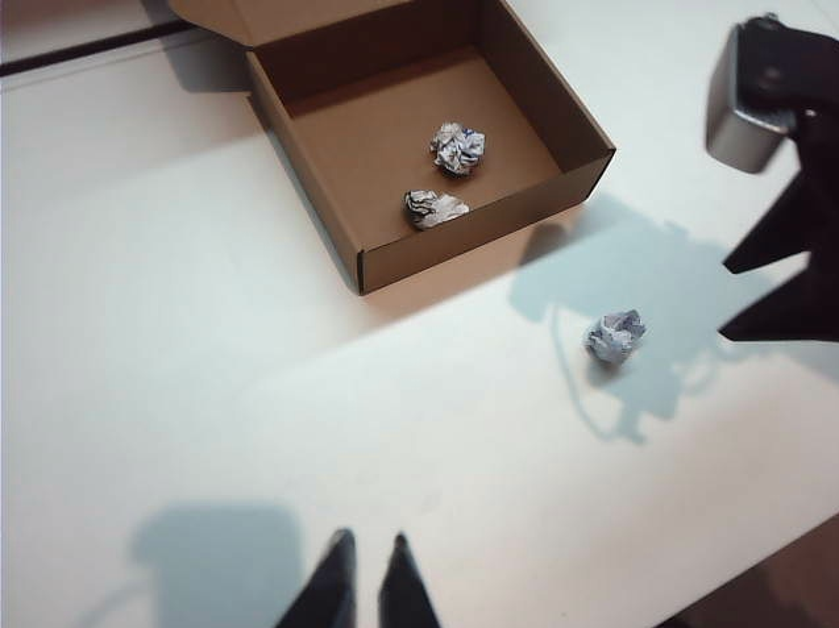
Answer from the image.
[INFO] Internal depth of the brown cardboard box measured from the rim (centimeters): 6.2
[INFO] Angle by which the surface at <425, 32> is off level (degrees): 86
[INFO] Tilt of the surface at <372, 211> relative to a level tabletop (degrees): 1
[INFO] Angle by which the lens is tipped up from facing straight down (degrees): 23
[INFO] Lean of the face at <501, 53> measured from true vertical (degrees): 2
